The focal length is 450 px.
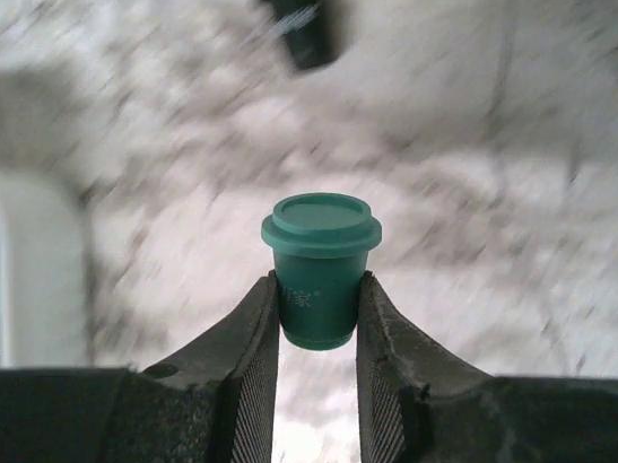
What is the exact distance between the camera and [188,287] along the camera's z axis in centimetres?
26.5

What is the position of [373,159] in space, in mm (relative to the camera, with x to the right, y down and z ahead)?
(31, -35, 216)

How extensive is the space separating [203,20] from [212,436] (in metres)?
0.243

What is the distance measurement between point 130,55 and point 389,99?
6.35 inches

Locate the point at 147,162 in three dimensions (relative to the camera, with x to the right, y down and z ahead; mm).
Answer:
(-97, -42, 270)

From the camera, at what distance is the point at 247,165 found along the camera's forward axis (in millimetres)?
243

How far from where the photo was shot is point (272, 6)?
0.664 feet

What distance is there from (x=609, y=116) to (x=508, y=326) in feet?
0.322

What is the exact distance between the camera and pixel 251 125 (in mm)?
240

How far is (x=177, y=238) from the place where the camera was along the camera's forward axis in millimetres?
265

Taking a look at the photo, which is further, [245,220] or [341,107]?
[245,220]

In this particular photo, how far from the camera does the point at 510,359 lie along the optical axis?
0.650 feet

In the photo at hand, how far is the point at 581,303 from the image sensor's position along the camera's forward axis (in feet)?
0.606

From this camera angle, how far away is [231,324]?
0.100m

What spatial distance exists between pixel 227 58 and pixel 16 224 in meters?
0.142

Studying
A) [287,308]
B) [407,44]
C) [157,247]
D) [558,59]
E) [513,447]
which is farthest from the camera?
[157,247]

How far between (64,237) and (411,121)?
21.2 cm

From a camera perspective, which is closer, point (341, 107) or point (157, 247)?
point (341, 107)

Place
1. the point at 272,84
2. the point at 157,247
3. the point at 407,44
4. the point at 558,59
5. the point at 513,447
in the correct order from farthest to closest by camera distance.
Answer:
the point at 157,247
the point at 272,84
the point at 407,44
the point at 558,59
the point at 513,447

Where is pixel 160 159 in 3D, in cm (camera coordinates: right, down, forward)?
(-8.7, -4.2, 26.5)

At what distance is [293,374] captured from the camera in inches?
9.55

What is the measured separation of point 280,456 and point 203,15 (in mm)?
251

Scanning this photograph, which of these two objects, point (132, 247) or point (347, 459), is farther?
point (132, 247)
